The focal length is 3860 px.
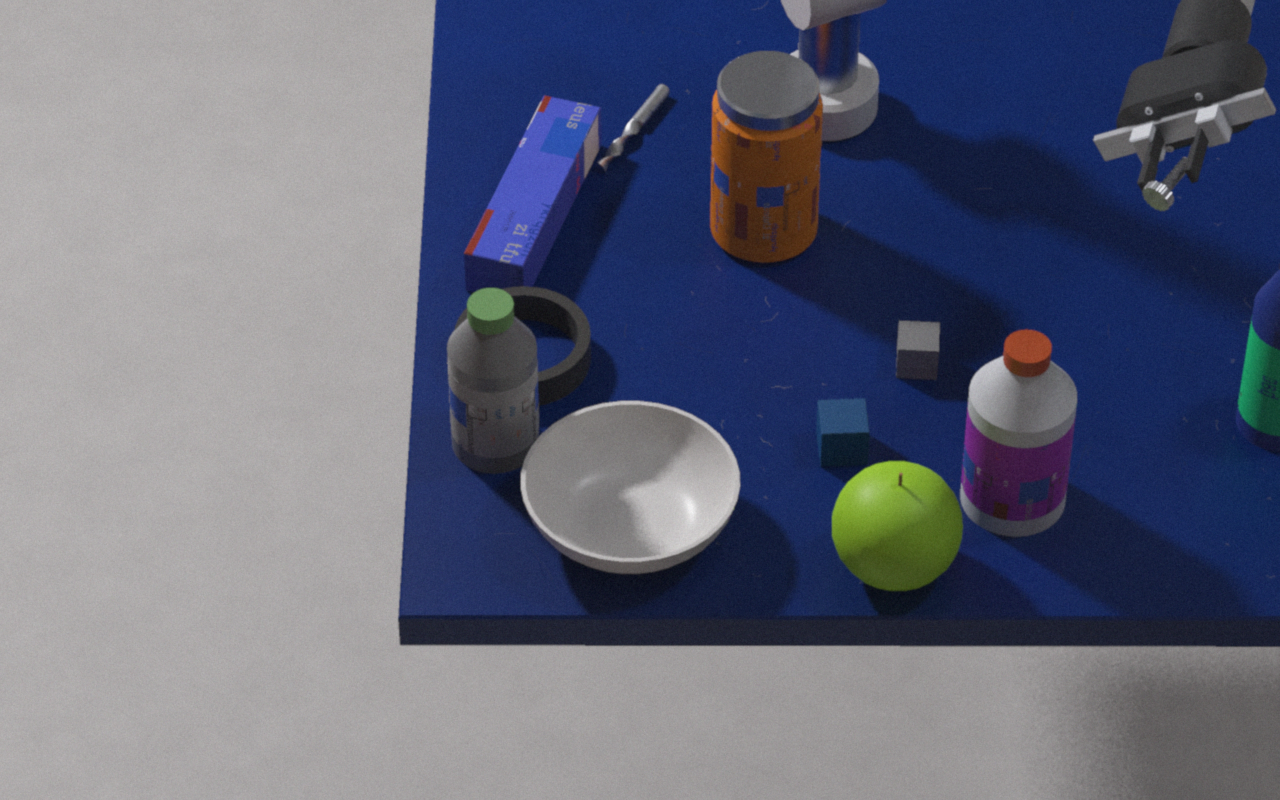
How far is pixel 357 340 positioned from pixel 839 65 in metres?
1.267

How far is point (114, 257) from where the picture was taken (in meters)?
4.029

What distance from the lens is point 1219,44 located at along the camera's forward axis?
93.93 inches

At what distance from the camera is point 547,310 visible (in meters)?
2.661

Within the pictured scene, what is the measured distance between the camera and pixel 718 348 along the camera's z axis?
2653 millimetres

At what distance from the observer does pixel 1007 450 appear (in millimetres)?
2476

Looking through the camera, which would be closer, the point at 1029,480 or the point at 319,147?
the point at 1029,480

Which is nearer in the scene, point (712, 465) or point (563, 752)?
point (712, 465)

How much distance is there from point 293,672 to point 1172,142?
1474 mm

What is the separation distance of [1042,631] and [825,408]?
0.212 metres

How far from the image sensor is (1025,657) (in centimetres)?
364.9

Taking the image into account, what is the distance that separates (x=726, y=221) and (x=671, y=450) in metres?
0.209

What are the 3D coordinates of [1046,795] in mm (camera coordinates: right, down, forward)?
(372, 362, 3534)

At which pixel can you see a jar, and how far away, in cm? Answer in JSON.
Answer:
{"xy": [766, 156], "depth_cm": 263.2}

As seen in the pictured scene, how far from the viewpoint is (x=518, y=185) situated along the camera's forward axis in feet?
8.903

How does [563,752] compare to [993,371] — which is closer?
[993,371]

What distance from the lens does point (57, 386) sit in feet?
12.789

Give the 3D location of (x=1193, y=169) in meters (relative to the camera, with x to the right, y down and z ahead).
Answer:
(0.333, -0.139, 2.326)
